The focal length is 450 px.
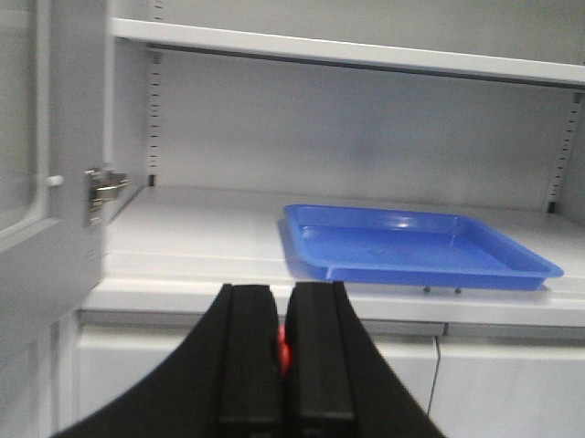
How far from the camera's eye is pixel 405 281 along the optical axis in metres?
0.530

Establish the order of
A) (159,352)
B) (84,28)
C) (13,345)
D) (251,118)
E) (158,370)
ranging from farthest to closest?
(251,118), (159,352), (84,28), (13,345), (158,370)

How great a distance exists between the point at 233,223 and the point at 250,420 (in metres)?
0.661

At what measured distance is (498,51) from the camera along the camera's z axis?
0.902 meters

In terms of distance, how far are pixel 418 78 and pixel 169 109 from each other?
0.492 m

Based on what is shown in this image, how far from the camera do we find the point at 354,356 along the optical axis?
0.088 m

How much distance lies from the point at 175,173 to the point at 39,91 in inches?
21.44

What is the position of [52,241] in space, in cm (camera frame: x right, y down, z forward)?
(-19.7, 3.7, 38.8)

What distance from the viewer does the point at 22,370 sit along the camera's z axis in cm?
49.1

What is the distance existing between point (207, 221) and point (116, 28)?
1.056 ft

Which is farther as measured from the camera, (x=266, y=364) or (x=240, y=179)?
(x=240, y=179)

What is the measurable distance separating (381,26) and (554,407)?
692mm

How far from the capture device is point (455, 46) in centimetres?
89.6

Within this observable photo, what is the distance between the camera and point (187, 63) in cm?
86.0

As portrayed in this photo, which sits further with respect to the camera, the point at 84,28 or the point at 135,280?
the point at 135,280

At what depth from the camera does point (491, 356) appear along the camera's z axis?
54.5 centimetres

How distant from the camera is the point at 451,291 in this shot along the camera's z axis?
1.823 feet

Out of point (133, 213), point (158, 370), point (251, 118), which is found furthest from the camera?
point (251, 118)

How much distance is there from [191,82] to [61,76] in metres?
0.507

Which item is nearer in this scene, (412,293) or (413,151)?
(412,293)

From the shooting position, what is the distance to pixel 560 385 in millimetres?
563

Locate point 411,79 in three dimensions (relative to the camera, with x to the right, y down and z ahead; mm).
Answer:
(254, -236, 898)

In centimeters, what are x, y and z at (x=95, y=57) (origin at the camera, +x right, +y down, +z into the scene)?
(-17.7, -13.4, 42.7)
